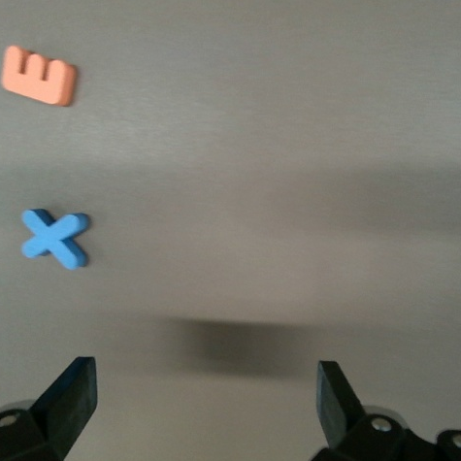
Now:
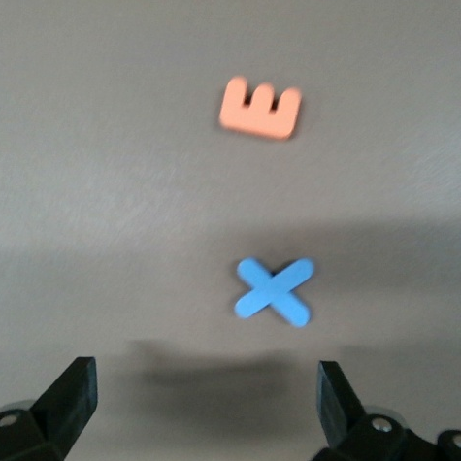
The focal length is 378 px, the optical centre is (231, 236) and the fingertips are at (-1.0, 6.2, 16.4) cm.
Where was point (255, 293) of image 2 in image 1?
[36, 239]
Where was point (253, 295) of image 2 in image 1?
[35, 241]
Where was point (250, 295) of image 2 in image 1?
[33, 240]
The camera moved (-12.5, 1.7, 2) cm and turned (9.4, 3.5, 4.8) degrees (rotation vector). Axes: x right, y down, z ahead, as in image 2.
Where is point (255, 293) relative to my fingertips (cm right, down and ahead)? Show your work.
Match in image 1: (36, 239)
Lens distortion: small
With the camera's turn undone = (36, 239) rotated by (-9.4, -3.5, -4.8) degrees = (5, 321)
Disparity in x = 5 - 255 = -250 px
Pixels from centre = 5 - 231 = -226 px
Depth = (focal length × move right - pixels from centre × move ahead) / disparity = (378 × (-12.5) - (-226) × 2) / (-250) = (-4725 - (-452)) / (-250) = -4273 / (-250) = 17.1 cm
Right of the camera = (x - centre x) × depth / focal length = (255 - 231) × 17.1 / 378 = 1.1 cm
Down from the camera = (y - centre y) × depth / focal length = (293 - 236) × 17.1 / 378 = 2.6 cm
From the fingertips = (right, down, depth) - fingertips = (1.1, 2.6, 17.1) - (-1.0, 6.2, 16.4) = (2.1, -3.6, 0.7) cm
Between the fingers? no
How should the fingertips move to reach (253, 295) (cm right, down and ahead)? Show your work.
Match in image 1: (35, 241)
Lens distortion: small
With the camera's turn undone = (35, 241) rotated by (-9.4, -3.5, -4.8) degrees = (4, 323)
Disparity in x = 4 - 253 = -249 px
Pixels from centre = 4 - 231 = -227 px
Depth = (focal length × move right - pixels from centre × move ahead) / disparity = (378 × (-12.5) - (-227) × 2) / (-249) = (-4725 - (-454)) / (-249) = -4271 / (-249) = 17.2 cm
Right of the camera = (x - centre x) × depth / focal length = (253 - 231) × 17.2 / 378 = 1.0 cm
Down from the camera = (y - centre y) × depth / focal length = (295 - 236) × 17.2 / 378 = 2.7 cm
From the fingertips = (right, down, depth) - fingertips = (1.0, 2.7, 17.2) - (-1.0, 6.2, 16.4) = (2.0, -3.5, 0.8) cm
Between the fingers? no
